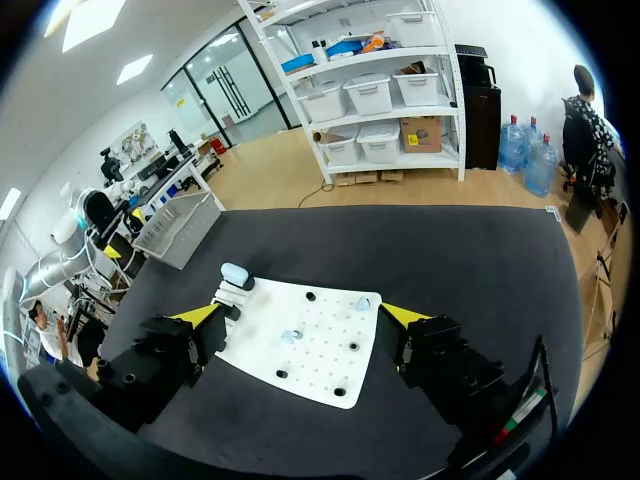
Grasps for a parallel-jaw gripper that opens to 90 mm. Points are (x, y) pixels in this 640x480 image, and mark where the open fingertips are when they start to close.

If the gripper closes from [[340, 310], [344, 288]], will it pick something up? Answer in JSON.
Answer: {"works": false, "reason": "misses"}

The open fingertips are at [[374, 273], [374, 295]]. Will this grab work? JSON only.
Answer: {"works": false, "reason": "misses"}

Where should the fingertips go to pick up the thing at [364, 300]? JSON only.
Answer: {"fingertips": [[363, 292], [363, 316]]}

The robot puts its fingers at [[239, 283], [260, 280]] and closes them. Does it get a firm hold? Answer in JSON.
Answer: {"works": false, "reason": "finger_hits_object"}

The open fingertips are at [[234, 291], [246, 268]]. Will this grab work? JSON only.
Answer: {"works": true}

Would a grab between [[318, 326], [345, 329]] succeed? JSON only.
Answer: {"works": false, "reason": "misses"}

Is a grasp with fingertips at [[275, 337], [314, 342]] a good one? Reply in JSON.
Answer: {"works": true}

